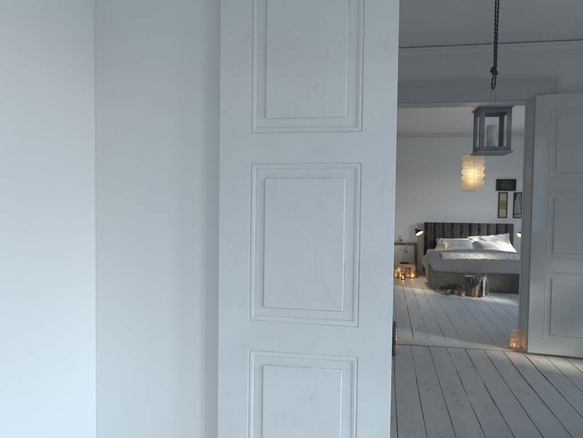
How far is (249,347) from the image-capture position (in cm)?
195

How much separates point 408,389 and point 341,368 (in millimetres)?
2024

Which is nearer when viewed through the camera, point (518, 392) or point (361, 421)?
point (361, 421)

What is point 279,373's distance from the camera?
1935mm

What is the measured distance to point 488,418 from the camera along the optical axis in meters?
3.21

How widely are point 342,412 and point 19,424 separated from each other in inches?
44.6

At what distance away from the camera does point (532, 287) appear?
459 cm

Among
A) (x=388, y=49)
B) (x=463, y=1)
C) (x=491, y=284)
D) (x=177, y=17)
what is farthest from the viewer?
(x=491, y=284)

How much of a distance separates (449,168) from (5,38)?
9.44 meters

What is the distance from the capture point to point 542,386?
379 cm

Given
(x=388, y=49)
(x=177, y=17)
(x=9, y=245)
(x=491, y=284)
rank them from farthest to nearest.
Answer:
(x=491, y=284)
(x=177, y=17)
(x=388, y=49)
(x=9, y=245)

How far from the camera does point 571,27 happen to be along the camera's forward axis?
413cm

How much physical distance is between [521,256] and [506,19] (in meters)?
2.22

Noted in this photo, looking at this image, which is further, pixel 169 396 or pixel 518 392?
pixel 518 392

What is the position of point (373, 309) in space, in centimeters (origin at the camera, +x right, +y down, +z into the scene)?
(30, 30, 186)

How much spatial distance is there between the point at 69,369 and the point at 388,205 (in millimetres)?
1386

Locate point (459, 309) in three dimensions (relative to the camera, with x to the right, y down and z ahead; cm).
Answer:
(221, 107, 663)

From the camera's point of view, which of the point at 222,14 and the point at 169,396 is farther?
the point at 169,396

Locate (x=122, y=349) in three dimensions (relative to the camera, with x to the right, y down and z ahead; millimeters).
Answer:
(-714, 513, 2135)

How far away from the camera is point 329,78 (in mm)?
1855

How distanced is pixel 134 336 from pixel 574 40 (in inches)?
173

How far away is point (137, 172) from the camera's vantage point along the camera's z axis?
2.09 meters

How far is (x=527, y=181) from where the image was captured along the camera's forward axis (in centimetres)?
476
